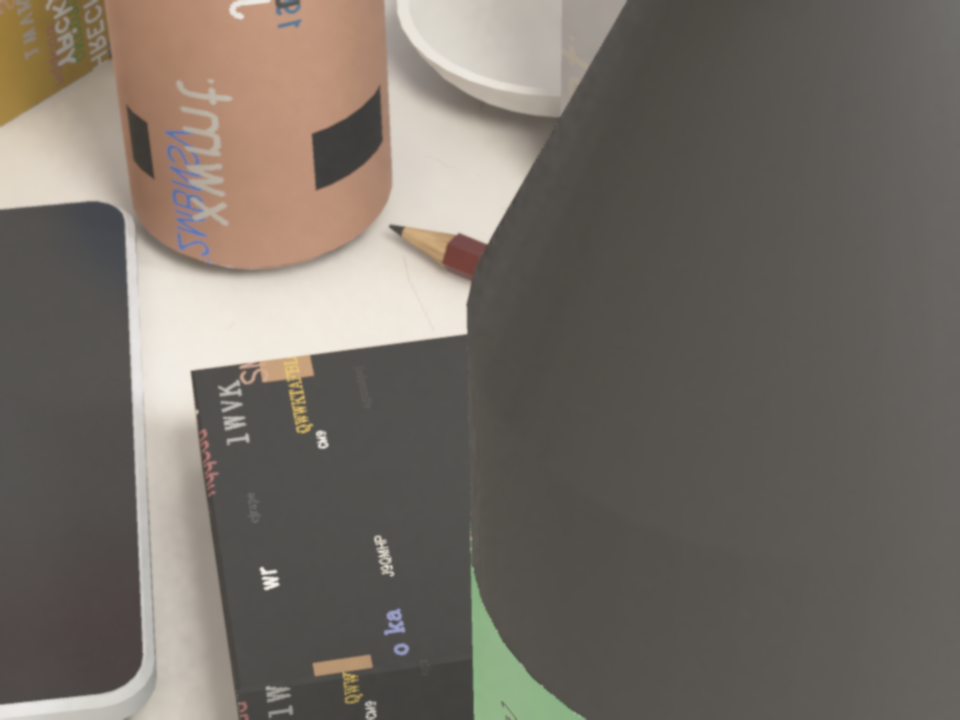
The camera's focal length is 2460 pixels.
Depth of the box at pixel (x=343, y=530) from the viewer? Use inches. 18.7
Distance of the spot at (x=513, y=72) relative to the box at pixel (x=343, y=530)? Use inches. 7.5
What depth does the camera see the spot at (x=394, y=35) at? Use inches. 25.5
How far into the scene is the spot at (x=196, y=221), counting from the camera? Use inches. 22.1
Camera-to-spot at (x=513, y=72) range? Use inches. 24.7
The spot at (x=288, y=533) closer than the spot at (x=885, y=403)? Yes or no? No
